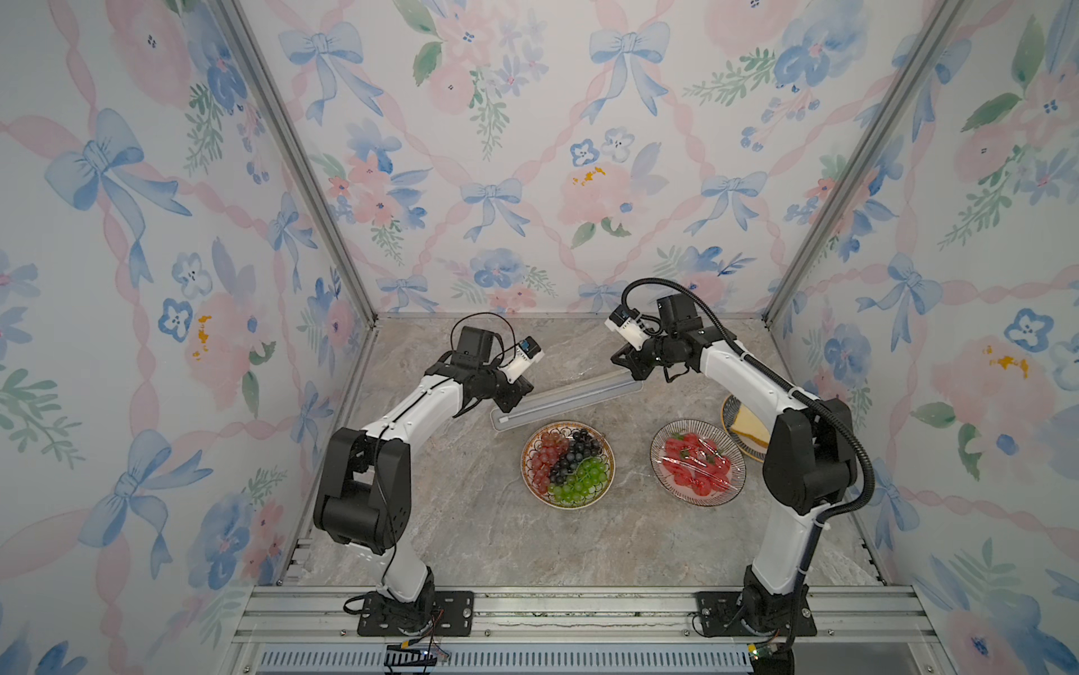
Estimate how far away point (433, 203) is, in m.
1.00
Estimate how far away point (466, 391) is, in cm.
66.9
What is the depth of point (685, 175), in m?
0.95
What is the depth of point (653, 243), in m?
1.08
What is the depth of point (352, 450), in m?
0.48
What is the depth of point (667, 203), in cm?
100.3
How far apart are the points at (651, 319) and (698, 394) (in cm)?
35.0
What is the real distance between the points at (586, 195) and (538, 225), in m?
0.14
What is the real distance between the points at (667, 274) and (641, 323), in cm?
40.5
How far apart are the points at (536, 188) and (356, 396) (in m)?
0.69
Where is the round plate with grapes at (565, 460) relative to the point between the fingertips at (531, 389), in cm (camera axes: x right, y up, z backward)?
7.3, -15.2, 1.4
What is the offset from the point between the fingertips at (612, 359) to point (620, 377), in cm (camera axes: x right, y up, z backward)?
2.4, -4.0, -3.7
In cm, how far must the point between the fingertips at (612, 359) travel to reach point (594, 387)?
8.0
